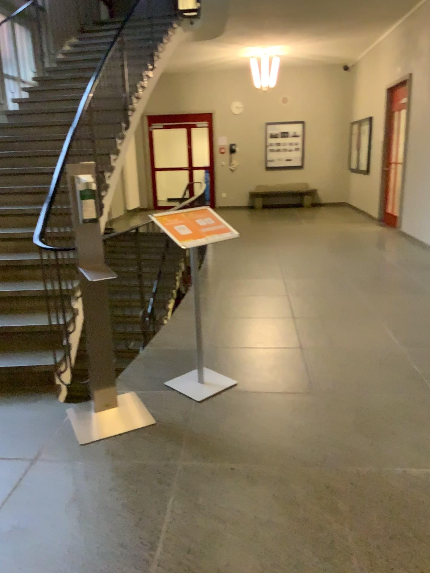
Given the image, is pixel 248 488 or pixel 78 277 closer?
pixel 248 488

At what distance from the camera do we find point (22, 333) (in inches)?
127

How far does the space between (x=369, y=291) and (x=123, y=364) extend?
8.83ft

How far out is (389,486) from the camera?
1975 mm

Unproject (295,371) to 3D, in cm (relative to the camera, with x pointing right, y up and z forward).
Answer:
(53, -59, 306)

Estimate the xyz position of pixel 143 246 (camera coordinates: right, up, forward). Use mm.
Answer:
(-533, 256, 3557)

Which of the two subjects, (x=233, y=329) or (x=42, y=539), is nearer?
(x=42, y=539)

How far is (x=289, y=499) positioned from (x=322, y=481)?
190mm

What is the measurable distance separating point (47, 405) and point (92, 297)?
762 mm

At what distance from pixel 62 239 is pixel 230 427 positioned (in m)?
1.45

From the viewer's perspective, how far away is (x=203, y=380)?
297 cm

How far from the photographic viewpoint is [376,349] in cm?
336

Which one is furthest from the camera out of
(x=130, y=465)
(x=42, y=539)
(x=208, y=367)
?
(x=208, y=367)

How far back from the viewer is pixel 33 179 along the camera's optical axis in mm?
4562

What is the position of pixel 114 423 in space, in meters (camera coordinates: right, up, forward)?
(-0.53, -0.75, 2.48)

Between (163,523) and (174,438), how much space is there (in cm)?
57

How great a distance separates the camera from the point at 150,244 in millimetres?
3646

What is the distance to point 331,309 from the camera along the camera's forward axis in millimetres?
4223

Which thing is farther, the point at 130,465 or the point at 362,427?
the point at 362,427

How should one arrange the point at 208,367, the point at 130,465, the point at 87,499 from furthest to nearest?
the point at 208,367 > the point at 130,465 > the point at 87,499

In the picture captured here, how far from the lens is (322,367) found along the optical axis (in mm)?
3109

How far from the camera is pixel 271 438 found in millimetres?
2340

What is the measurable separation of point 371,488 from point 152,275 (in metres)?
2.27
